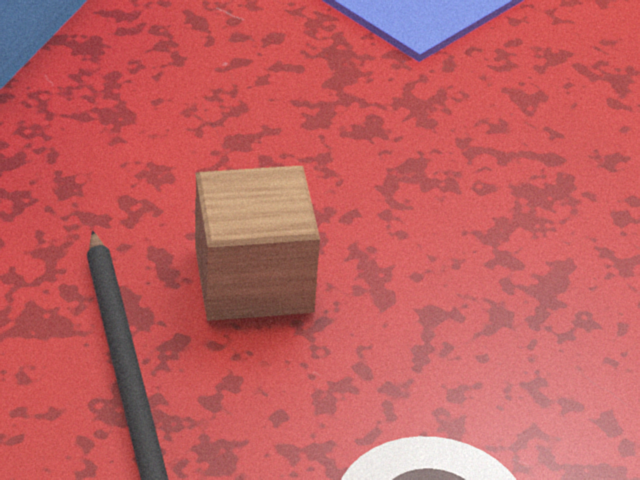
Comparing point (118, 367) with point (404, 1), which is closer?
point (118, 367)

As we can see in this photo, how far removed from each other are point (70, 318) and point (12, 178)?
2.85 inches

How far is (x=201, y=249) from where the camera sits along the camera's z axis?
58.7cm

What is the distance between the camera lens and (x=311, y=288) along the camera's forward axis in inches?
22.99

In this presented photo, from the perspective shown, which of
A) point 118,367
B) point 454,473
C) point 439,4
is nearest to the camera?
point 454,473

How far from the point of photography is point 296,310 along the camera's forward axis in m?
0.590

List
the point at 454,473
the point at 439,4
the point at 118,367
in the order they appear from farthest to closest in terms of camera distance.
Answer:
the point at 439,4, the point at 118,367, the point at 454,473

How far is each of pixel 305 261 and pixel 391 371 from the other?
4.5 cm

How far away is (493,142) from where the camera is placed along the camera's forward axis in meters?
0.663

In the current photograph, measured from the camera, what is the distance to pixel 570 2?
2.395 feet

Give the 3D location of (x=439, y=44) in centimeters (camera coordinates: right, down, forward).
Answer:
(4.6, -7.6, 69.9)

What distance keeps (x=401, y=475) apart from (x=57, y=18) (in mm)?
262

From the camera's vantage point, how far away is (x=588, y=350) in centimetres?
58.8

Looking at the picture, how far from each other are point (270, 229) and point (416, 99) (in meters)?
0.130

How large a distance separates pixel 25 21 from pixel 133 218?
0.325 ft

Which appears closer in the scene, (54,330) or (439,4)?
(54,330)

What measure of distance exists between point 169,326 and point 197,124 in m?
0.103

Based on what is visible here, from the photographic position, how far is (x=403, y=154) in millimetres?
655

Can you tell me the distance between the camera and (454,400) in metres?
0.569

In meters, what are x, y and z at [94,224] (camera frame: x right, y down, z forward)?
(-0.077, -0.005, 0.619)

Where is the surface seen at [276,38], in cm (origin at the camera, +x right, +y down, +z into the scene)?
(-1.7, -7.8, 70.2)

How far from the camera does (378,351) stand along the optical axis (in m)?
0.583
